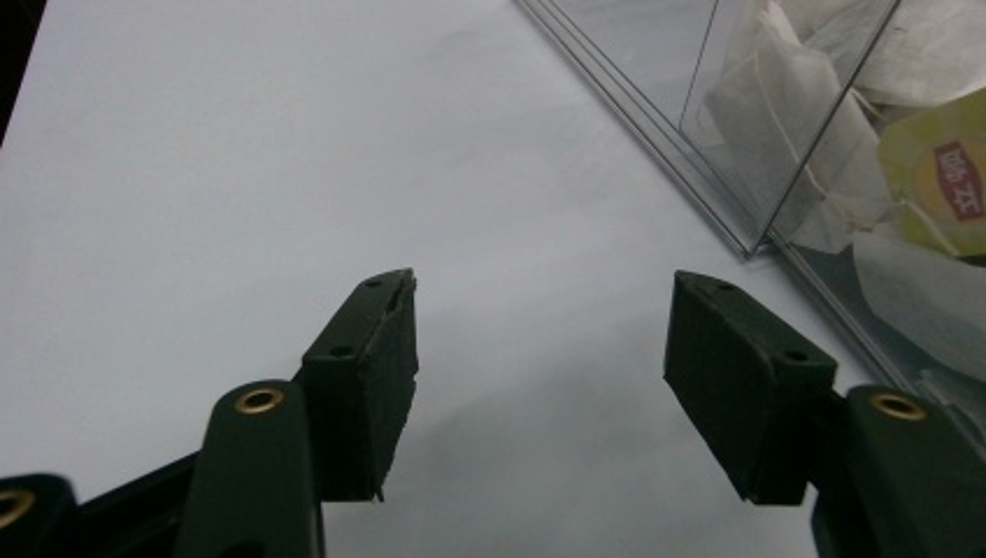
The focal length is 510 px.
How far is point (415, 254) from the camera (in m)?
0.15
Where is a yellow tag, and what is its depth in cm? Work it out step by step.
Position in the image: (933, 145)
Edge pixels: (932, 110), (932, 247)
Apparent size = 247 − 110 = 137 px
Physical size ≈ 2.6 cm
Distance = focal length × physical size / apparent size = 510 × 2.6 / 137 = 9.7 cm
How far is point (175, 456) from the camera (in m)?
0.12
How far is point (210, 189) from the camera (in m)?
0.17
